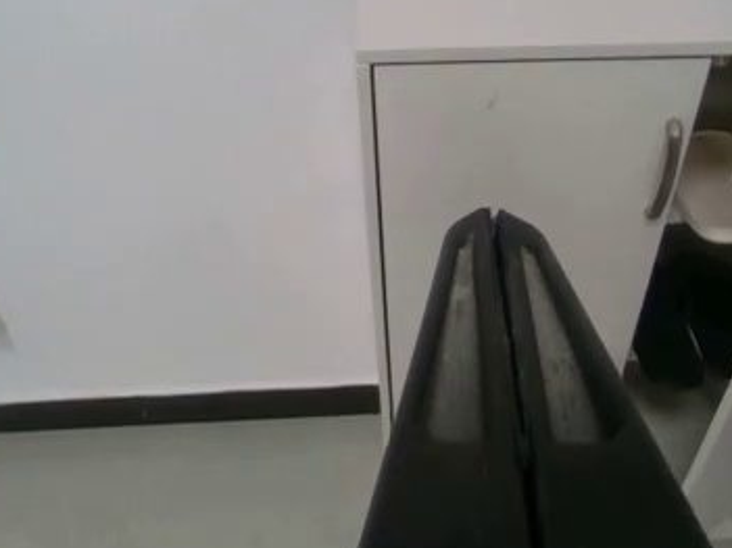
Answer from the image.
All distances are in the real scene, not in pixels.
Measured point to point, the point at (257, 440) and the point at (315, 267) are 14.9 inches apart.
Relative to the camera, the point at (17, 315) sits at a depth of 44.0 inches.
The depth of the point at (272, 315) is 44.3 inches.
